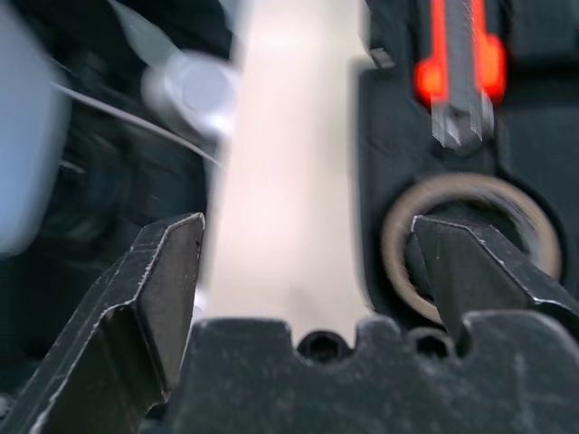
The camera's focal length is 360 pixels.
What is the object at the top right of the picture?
It is a blurry tool-like object with a red and dark grey body and a grey tip.
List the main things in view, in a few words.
Black gripper jaws, long cream strip, tan ring, red-and-grey tool, blurry white object, thin pale cord
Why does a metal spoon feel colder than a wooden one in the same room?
Metal conducts heat away from your hand faster than wood does.
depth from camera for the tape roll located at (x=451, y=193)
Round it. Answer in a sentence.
Along the camera's viewing axis, the tape roll located at (x=451, y=193) is 12cm out.
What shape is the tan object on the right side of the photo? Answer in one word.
Ring
